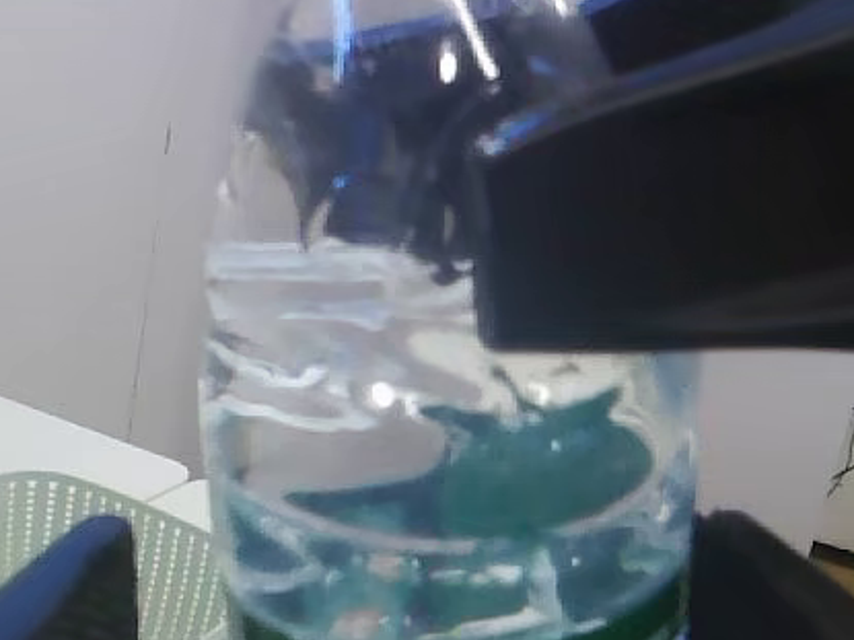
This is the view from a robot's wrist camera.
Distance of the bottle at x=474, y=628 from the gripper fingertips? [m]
0.024
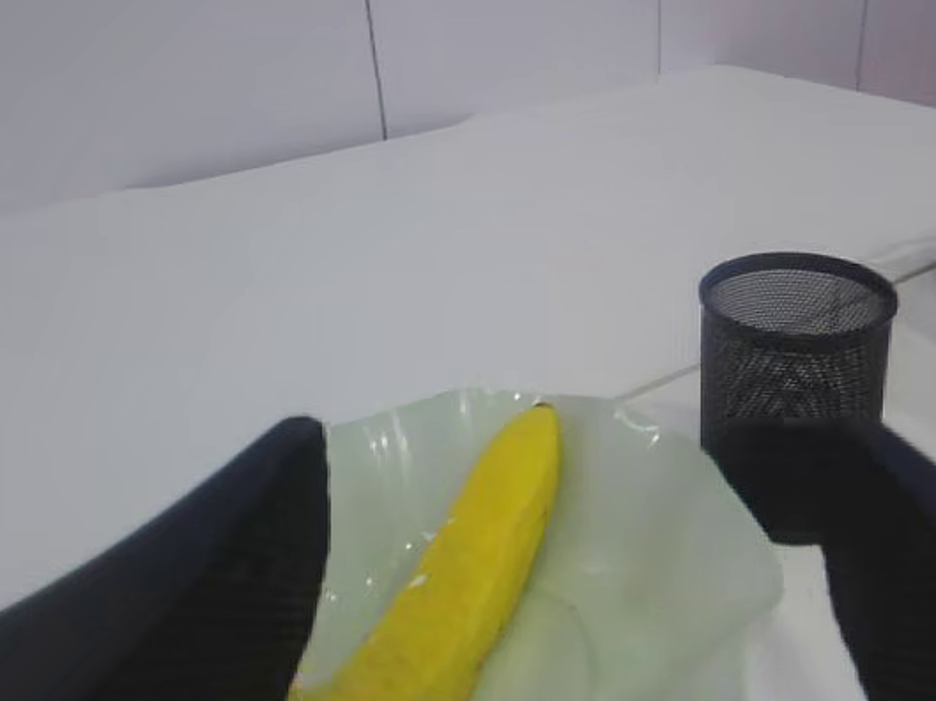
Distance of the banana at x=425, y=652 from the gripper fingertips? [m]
0.207
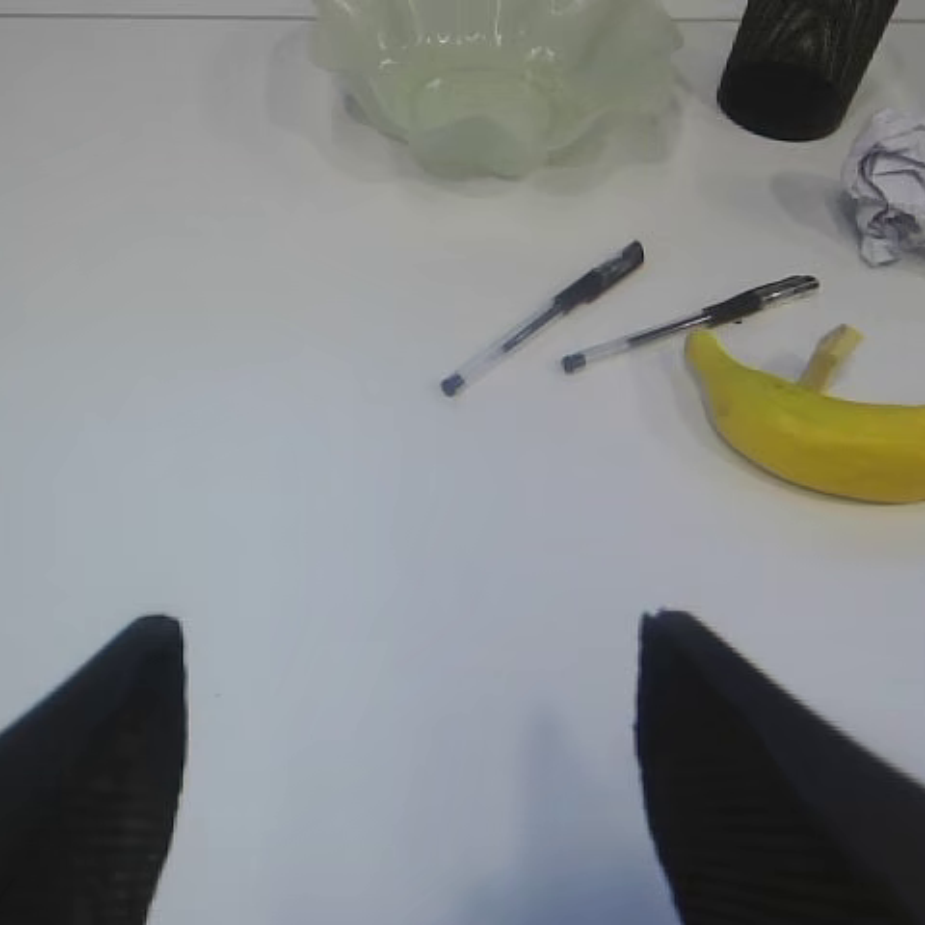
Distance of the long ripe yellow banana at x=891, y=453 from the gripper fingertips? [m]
0.350
